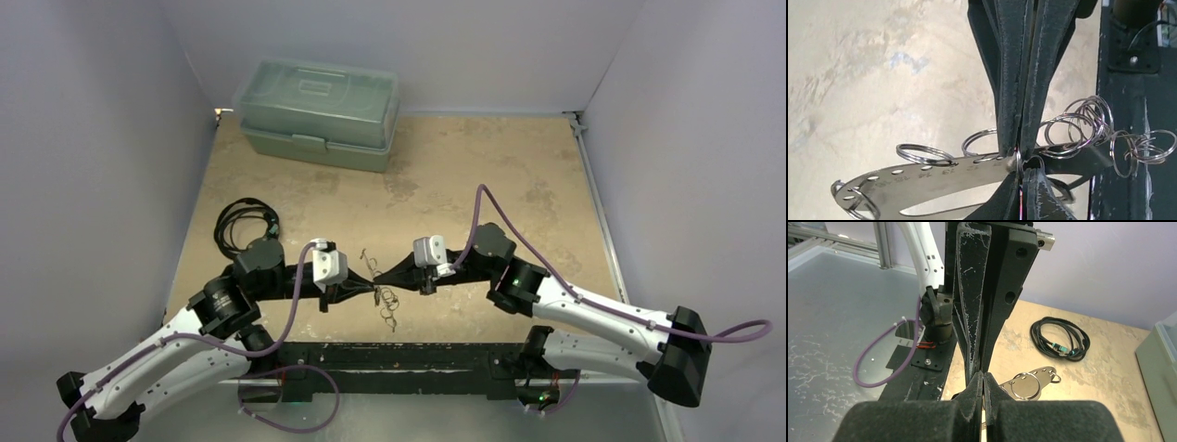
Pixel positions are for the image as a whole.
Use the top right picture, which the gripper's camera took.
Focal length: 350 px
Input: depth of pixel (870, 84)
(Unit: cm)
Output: roughly 51.0 cm
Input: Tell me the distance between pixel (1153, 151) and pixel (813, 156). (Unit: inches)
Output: roughly 16.0 in
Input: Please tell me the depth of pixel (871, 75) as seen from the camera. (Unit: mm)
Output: roughly 517 mm
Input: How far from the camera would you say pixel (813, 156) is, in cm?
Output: roughly 46.2 cm
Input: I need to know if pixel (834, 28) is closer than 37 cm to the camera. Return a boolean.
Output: false
